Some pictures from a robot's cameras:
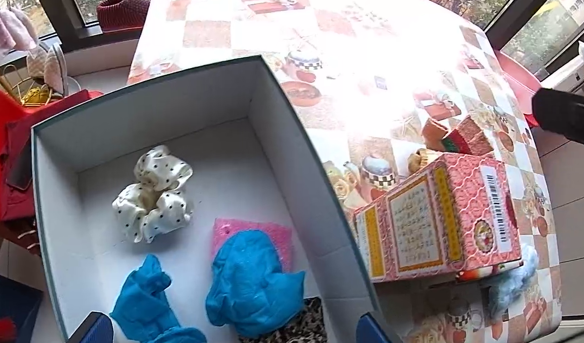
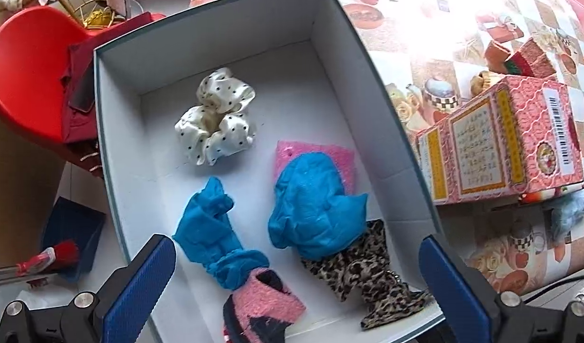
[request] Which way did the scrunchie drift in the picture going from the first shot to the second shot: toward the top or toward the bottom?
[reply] toward the top
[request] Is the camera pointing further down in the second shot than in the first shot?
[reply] yes
